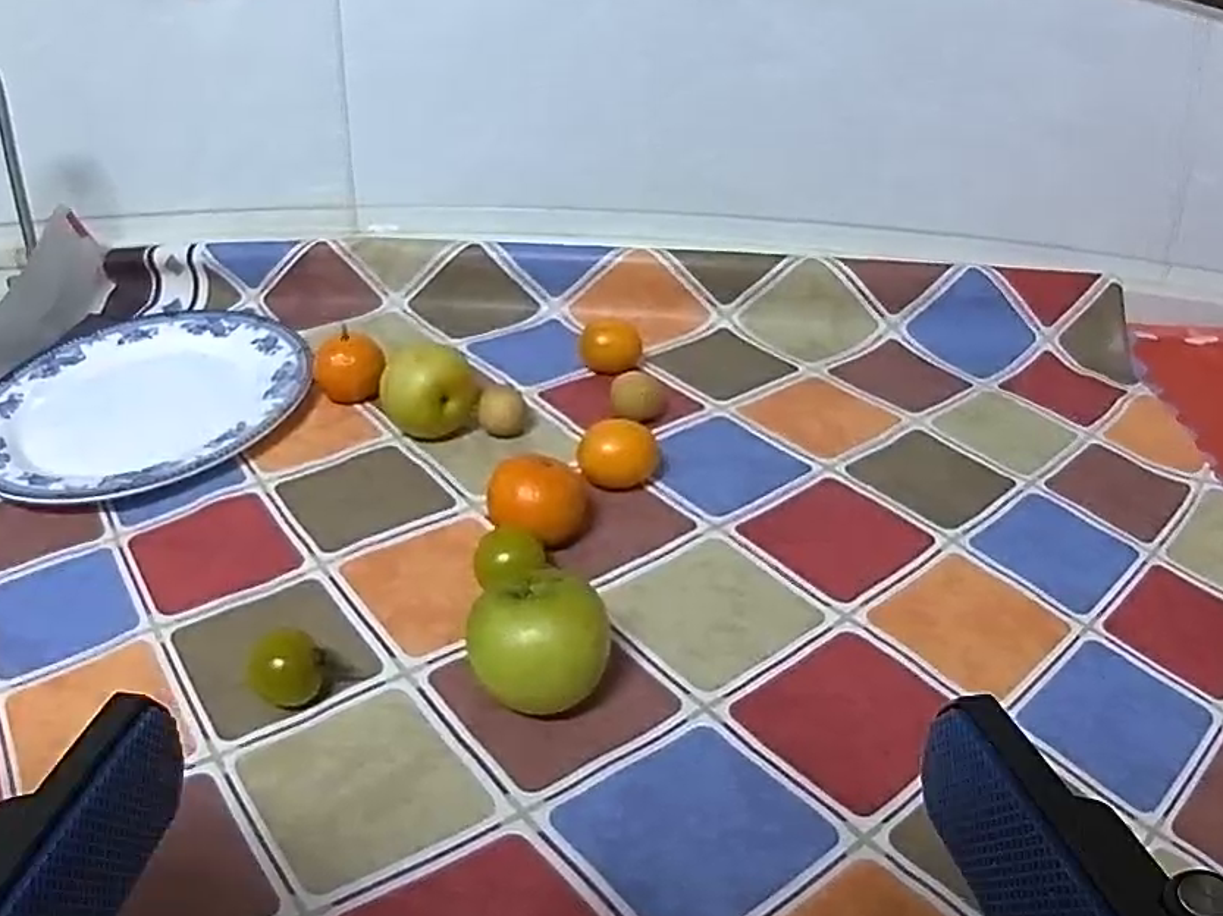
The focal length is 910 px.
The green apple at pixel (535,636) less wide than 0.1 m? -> yes
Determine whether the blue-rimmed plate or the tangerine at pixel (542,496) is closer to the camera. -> the tangerine
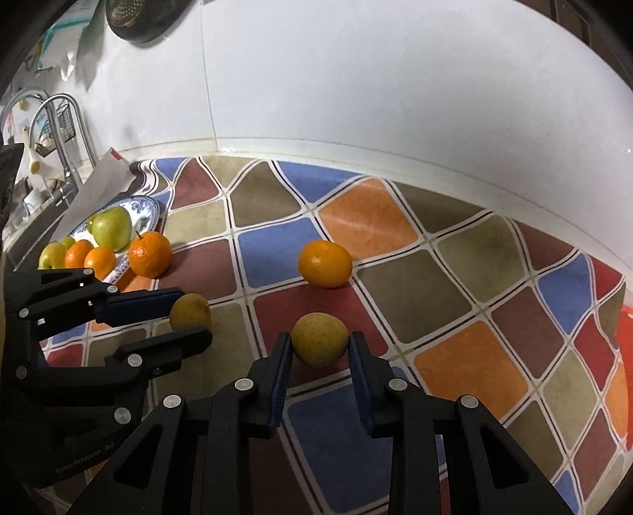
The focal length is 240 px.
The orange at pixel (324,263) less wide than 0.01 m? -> no
